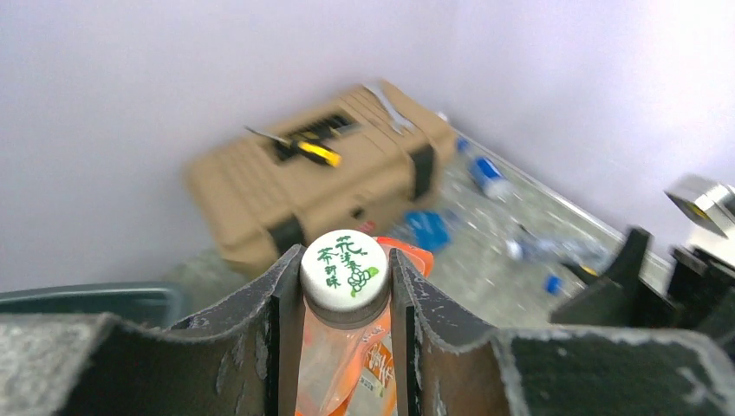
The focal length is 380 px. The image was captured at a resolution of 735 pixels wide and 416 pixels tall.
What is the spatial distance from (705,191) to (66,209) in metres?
0.777

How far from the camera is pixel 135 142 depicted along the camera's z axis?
1.887 ft

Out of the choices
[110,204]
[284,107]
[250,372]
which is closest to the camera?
[250,372]

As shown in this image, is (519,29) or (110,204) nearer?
(110,204)

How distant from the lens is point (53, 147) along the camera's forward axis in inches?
20.20

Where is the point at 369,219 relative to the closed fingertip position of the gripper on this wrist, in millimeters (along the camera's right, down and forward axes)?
(12, 0, 539)

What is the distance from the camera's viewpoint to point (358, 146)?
626 millimetres

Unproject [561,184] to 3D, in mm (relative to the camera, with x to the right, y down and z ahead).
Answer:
(439, -59, 839)

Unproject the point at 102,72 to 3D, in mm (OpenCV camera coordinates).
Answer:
(-354, -185, 496)

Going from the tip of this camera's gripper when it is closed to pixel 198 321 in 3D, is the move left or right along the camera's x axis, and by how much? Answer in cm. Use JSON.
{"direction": "left", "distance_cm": 2.8}

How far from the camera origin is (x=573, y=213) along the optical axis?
779 millimetres

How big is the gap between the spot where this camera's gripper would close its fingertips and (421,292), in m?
0.057

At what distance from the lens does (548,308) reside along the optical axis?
0.649 metres

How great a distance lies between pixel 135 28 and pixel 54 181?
25.4 centimetres

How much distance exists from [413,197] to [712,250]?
1.445 feet

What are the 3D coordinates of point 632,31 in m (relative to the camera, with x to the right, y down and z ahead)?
(0.417, -0.280, 0.580)

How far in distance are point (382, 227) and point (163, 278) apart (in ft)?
1.464

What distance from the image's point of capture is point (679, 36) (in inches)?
21.22

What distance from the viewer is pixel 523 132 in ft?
2.787

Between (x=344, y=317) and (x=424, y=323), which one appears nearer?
(x=424, y=323)

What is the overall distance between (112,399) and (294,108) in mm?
723

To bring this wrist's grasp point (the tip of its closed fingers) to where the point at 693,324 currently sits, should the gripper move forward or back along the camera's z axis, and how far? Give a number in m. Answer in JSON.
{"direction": "forward", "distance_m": 0.135}

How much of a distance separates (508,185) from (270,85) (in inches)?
20.27

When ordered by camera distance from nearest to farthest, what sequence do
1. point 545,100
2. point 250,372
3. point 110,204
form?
point 250,372 < point 110,204 < point 545,100

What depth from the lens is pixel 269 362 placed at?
8.2 cm

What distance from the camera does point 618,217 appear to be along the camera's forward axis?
76.5 cm
